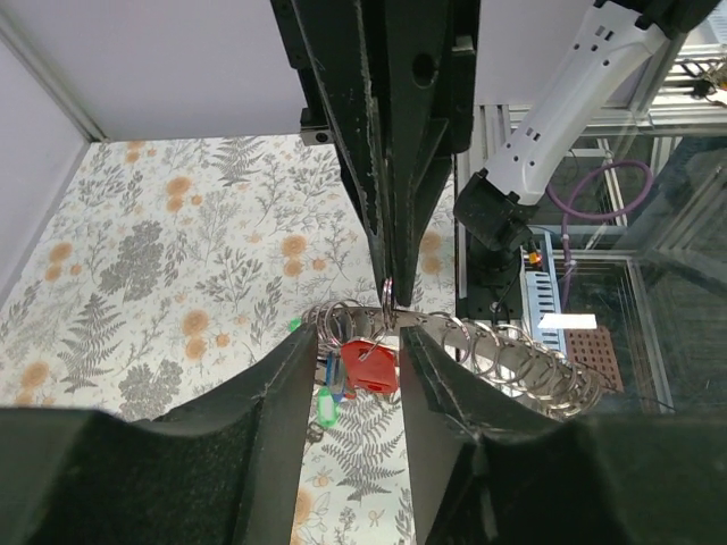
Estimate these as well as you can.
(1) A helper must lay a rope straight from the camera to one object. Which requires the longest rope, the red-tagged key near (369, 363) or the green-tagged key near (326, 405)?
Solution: The green-tagged key
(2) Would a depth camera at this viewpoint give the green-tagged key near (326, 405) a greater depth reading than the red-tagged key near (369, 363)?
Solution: Yes
